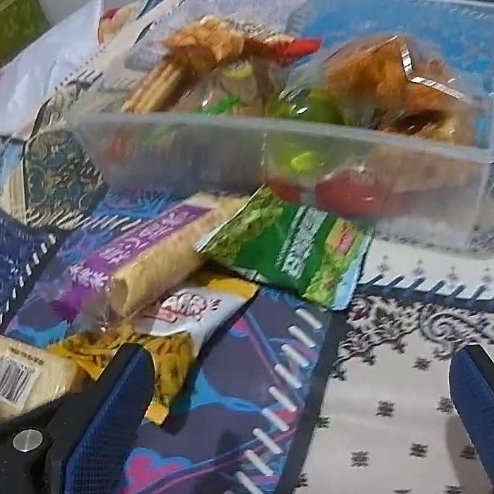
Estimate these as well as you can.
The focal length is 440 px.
100 millimetres: is the green packet near <305, 251> wider than that? (Y/N)
N.
What's the overall length of the green packet near <305, 251>, in mm?
68 millimetres.
